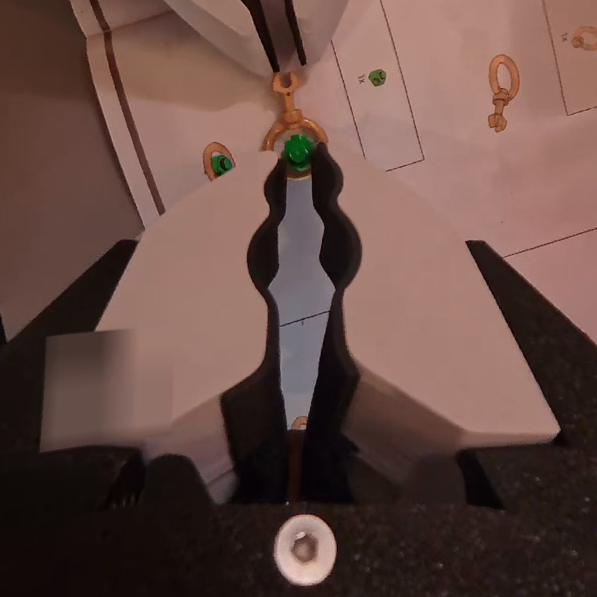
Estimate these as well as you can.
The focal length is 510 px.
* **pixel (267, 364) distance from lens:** 3.0 inches
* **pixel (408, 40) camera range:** 5.6 inches
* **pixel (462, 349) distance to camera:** 3.0 inches
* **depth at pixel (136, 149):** 5.9 inches
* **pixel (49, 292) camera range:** 6.2 inches
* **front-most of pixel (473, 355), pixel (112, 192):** pixel (473, 355)
